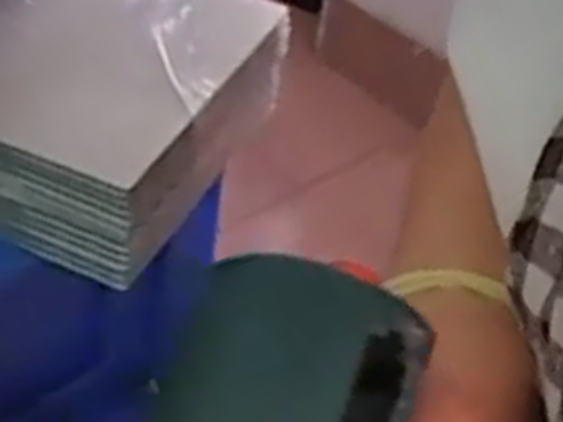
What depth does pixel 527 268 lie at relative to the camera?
25.3 centimetres

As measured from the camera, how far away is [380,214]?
1859 mm

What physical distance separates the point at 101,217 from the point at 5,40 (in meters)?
0.177

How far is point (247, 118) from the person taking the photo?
91.7 centimetres

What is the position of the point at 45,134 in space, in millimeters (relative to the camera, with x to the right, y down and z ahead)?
(-156, -51, 795)

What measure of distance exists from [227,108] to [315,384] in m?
0.684

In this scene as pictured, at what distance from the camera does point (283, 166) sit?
5.722ft

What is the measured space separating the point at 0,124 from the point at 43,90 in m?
0.050

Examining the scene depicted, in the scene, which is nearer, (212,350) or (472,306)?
(212,350)

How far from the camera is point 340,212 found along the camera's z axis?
1.808 meters

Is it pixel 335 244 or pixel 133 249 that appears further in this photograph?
pixel 335 244

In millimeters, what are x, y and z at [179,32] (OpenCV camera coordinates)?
(-74, -130, 882)

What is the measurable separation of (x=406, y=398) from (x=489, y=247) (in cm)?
17.8

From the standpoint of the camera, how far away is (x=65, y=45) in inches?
35.03

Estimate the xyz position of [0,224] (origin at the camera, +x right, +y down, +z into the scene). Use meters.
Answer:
(-0.195, 0.009, 0.832)

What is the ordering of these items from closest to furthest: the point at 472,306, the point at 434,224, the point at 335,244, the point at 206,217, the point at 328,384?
1. the point at 328,384
2. the point at 472,306
3. the point at 434,224
4. the point at 206,217
5. the point at 335,244

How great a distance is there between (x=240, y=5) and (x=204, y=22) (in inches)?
1.78

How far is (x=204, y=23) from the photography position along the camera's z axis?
89.4 cm

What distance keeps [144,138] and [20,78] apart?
10.6cm

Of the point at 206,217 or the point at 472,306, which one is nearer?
the point at 472,306

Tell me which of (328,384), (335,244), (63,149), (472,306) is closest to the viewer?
(328,384)

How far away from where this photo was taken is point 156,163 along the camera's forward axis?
79.1cm

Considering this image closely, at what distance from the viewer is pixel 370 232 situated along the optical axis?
72.18 inches
